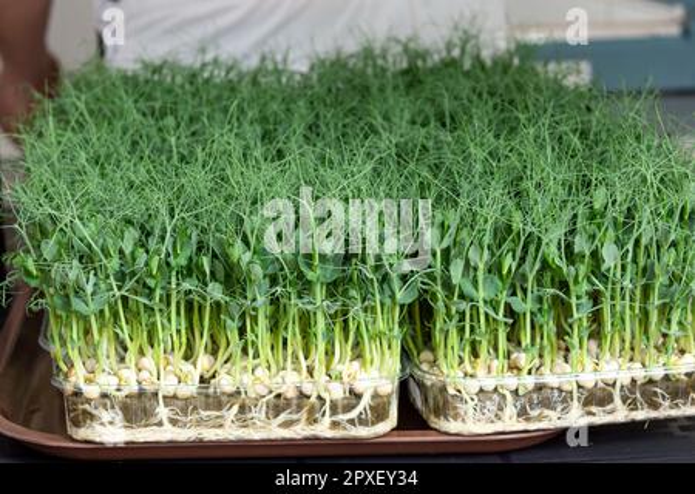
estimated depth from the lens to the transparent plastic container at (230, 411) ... 65.7 centimetres
